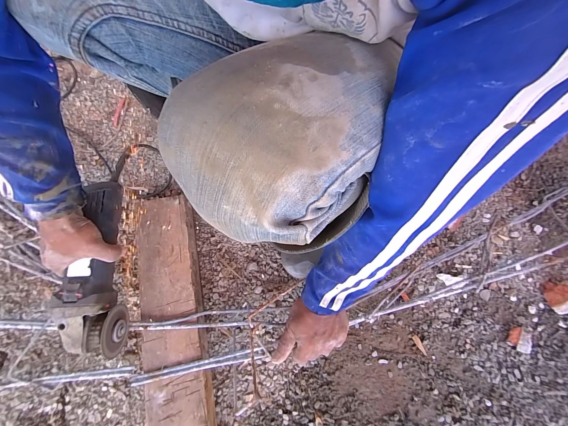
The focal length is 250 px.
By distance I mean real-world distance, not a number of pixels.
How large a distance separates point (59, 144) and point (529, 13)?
451 mm

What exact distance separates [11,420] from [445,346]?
2.573 ft

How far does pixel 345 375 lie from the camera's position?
0.470 meters

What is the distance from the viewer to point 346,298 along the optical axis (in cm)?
36.9

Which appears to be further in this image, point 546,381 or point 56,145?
point 546,381

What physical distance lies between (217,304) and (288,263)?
0.162m

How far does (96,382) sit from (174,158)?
1.744 feet

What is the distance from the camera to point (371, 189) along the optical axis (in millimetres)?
235

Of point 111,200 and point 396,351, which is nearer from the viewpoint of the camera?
point 111,200

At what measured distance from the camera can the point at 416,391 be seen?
0.463 m

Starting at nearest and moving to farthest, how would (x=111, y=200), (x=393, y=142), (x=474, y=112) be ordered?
(x=474, y=112)
(x=393, y=142)
(x=111, y=200)

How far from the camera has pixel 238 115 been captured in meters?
0.134

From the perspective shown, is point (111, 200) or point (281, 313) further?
point (281, 313)

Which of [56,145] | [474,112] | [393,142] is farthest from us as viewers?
[56,145]

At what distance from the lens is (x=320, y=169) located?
0.160m

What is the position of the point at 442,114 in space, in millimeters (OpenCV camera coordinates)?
(95, -59, 151)

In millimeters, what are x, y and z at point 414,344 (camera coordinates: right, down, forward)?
(248, 250, 481)

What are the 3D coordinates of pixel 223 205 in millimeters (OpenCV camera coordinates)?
(-37, -5, 156)

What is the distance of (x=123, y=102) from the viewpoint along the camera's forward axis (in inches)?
24.12

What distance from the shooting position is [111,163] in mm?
576

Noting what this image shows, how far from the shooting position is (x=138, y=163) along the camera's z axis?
578mm

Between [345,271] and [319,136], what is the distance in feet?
0.687

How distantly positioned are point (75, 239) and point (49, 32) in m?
0.255
